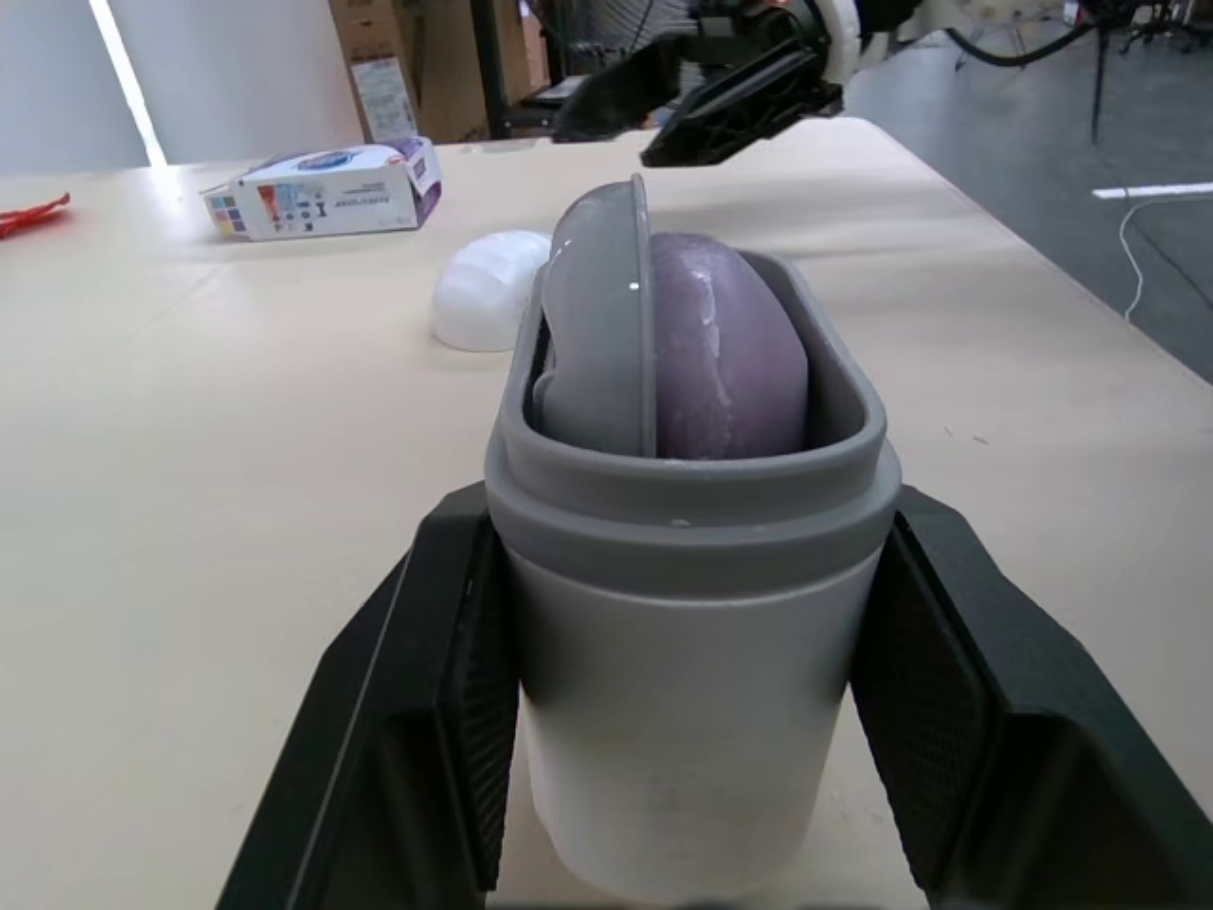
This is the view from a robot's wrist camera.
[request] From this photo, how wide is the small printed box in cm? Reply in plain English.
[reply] Around 4.5 centimeters, I'd say.
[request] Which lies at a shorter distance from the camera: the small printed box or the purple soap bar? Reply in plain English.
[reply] It's the purple soap bar.
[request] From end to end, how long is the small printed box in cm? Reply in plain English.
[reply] I'd put the small printed box at 12.9 centimeters.
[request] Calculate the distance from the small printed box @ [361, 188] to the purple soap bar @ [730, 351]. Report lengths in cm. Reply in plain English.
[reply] Estimated: 38.1 centimeters.
